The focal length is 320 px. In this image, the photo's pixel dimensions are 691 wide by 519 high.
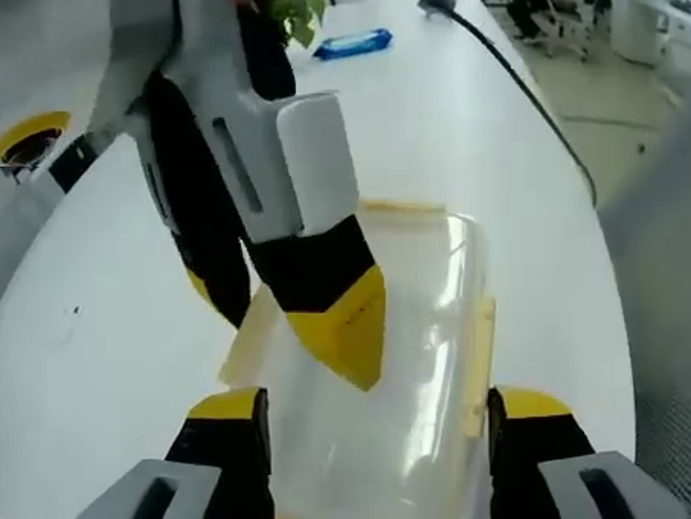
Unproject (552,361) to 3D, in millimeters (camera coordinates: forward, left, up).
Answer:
(166, -128, -67)

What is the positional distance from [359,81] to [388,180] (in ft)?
0.968

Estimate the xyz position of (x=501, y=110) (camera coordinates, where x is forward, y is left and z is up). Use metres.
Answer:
(0.344, -0.195, 0.188)

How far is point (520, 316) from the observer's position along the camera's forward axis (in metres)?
0.191

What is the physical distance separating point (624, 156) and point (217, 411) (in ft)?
6.879

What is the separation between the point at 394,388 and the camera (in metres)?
0.184

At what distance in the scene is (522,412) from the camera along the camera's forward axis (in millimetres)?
79

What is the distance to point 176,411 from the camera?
0.213 meters

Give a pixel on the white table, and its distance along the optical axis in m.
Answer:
(106, 332), 0.289 m

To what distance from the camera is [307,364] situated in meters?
0.201

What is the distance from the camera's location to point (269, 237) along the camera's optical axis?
0.274 feet

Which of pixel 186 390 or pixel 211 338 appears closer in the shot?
pixel 186 390

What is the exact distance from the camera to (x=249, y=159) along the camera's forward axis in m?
0.072

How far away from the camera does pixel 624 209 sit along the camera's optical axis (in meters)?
0.199

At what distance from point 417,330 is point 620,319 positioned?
0.488ft

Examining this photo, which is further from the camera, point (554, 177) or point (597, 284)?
point (554, 177)

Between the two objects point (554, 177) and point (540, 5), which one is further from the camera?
point (540, 5)

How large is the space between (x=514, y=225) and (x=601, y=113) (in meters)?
2.276
